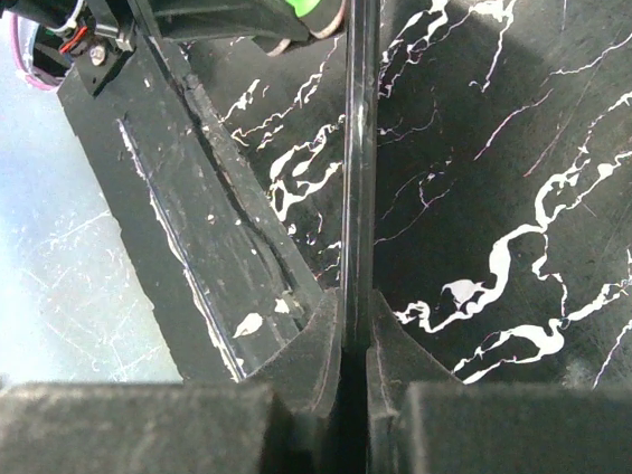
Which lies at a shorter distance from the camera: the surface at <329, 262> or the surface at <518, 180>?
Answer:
The surface at <518, 180>.
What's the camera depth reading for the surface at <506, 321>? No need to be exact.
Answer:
25 cm.
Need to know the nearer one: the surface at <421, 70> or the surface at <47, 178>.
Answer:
The surface at <421, 70>.
